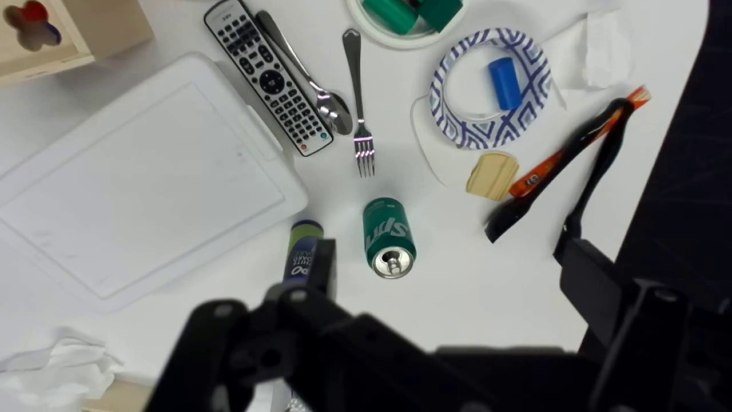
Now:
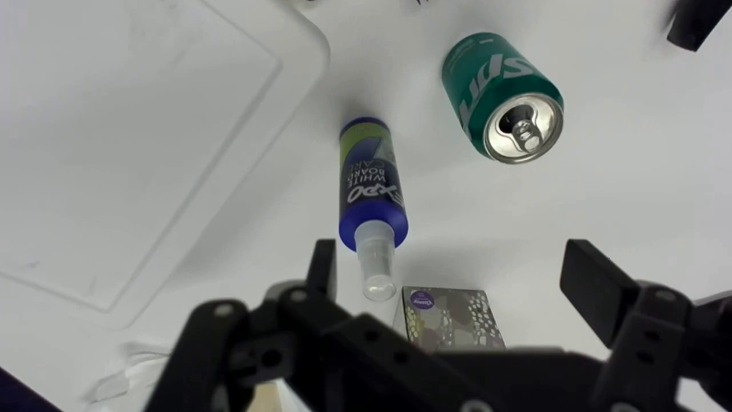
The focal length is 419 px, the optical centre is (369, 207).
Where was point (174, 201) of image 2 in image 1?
[190, 245]
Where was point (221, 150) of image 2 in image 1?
[232, 227]
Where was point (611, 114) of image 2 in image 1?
[451, 260]
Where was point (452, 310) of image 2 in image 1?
hidden
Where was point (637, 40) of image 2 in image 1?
[470, 226]
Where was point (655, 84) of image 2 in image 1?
[477, 252]
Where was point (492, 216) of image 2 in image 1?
[371, 301]
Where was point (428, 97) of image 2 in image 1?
[352, 221]
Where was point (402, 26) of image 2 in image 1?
[348, 181]
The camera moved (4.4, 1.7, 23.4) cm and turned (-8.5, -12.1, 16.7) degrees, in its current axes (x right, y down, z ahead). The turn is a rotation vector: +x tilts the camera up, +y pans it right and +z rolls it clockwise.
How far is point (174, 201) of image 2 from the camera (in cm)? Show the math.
Match in image 1: (190, 245)
Lens distortion: small
With the camera's turn undone = (190, 245) rotated by (8.5, 12.1, -16.7) degrees = (296, 217)
Disparity in x = 296 - 174 = 122 px
Pixels from centre = 296 - 369 = -73 px
Depth = (focal length * move right - pixels from centre * move ahead) / disparity = (419 * 4.4 - (-73) * 23.4) / 122 = (1843.6 - (-1708.2)) / 122 = 3551.8 / 122 = 29.1 cm
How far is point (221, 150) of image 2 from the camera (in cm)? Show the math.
Match in image 1: (232, 227)
Lens distortion: small
With the camera's turn undone = (232, 227) rotated by (8.5, 12.1, -16.7) degrees = (326, 190)
Disparity in x = 326 - 221 = 105 px
Pixels from centre = 326 - 369 = -43 px
Depth = (focal length * move right - pixels from centre * move ahead) / disparity = (419 * 4.4 - (-43) * 23.4) / 105 = (1843.6 - (-1006.2)) / 105 = 2849.8 / 105 = 27.1 cm
